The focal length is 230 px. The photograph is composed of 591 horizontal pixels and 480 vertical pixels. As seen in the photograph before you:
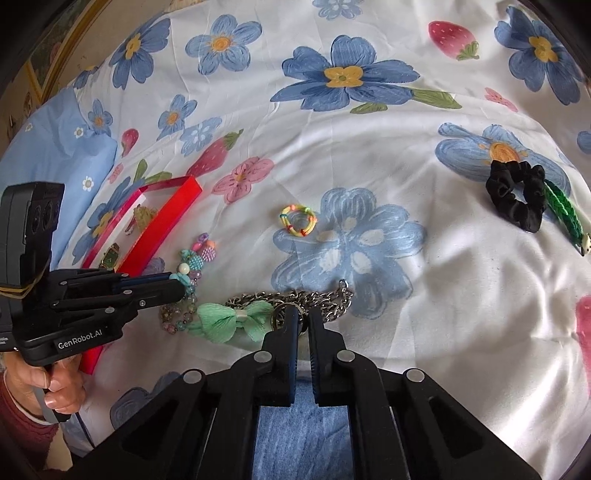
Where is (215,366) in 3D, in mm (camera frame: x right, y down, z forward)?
(-54, 72, 124)

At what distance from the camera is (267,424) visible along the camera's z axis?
9.1 centimetres

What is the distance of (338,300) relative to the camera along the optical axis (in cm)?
13.6

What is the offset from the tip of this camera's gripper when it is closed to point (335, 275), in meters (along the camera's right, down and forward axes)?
(0.022, -0.022, 0.018)

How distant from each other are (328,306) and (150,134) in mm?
683

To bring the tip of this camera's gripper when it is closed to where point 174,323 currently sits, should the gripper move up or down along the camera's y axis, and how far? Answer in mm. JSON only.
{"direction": "down", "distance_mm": 20}

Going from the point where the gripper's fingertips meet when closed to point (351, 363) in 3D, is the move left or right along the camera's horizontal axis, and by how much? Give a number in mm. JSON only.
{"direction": "right", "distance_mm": 18}

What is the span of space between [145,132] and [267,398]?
2.457ft

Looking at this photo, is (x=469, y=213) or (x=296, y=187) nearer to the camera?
(x=469, y=213)

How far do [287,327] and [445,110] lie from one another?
1.113 feet

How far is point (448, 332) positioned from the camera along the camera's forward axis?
0.325ft

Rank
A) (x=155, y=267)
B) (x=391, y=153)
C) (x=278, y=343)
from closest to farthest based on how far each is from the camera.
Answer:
1. (x=278, y=343)
2. (x=391, y=153)
3. (x=155, y=267)

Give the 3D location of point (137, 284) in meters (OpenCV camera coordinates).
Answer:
(-0.128, 0.024, 0.144)

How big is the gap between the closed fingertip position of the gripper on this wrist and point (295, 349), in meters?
0.043

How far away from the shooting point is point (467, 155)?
16.2 centimetres

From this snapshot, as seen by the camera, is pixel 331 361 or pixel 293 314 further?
pixel 293 314

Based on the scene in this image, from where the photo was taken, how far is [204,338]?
140 mm

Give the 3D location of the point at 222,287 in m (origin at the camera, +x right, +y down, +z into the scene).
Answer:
(-0.059, 0.027, 0.167)

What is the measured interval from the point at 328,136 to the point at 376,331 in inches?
8.53

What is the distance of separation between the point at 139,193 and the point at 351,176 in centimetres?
40.7

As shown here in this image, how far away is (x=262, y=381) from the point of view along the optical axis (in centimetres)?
7.1

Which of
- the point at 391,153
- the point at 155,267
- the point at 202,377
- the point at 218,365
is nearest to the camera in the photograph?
the point at 202,377

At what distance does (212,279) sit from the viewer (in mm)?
174

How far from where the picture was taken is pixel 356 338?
11.6 centimetres

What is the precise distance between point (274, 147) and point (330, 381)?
0.866 ft

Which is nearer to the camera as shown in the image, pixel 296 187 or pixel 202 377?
pixel 202 377

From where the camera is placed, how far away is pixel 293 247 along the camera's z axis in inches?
6.60
